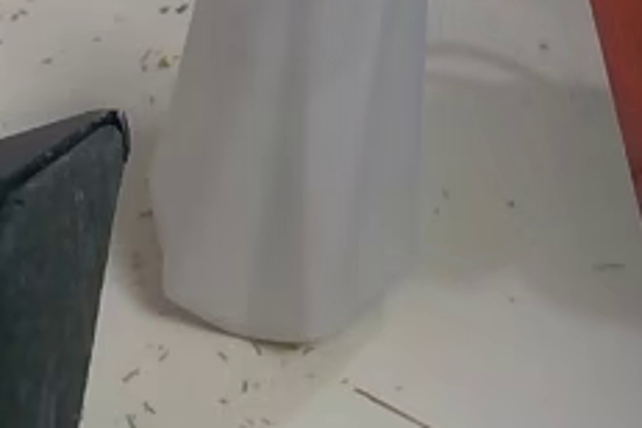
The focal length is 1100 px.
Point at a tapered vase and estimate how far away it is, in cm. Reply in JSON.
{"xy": [295, 81], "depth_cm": 25.1}
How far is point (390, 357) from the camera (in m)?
0.305
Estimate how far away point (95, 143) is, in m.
0.097
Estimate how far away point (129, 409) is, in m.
0.280
